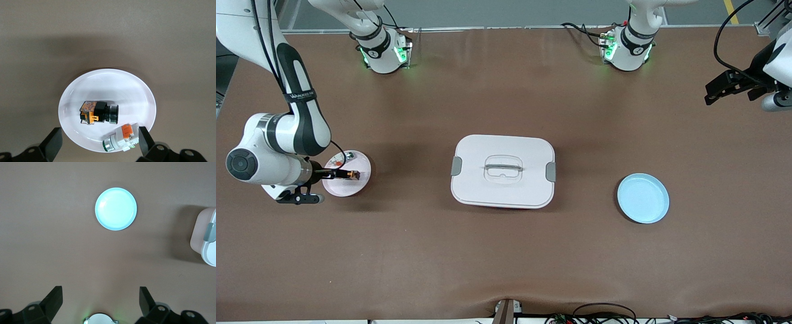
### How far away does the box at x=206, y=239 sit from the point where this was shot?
Around 0.453 m.

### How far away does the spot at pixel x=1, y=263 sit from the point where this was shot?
Around 0.699 m.

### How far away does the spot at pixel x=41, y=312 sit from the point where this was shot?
Around 0.098 m.

